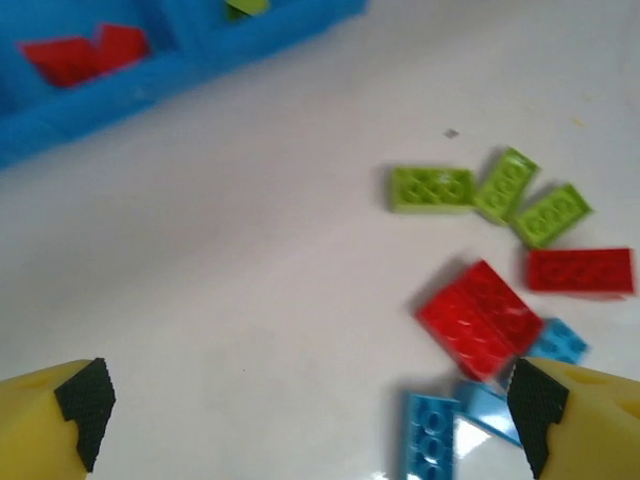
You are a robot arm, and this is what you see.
Q1. Suppose the light blue brick located at (429, 415) gets bumped rightward in the photo. Does that move it toward the centre?
A1. no

Q2. Moving sideways at a steady speed, the light blue brick located at (429, 415) would exit the picture slowest by heading which way, left or right?
A2. left

Q3. Nudging the blue tray located at (16, 116) so it sits further from the image's vertical centre line means moving it which way, right or left?
A3. left

Q4. Which half of the picture (right or left) would you mask so that the part of the blue tray located at (16, 116) stays visible?
A4. right

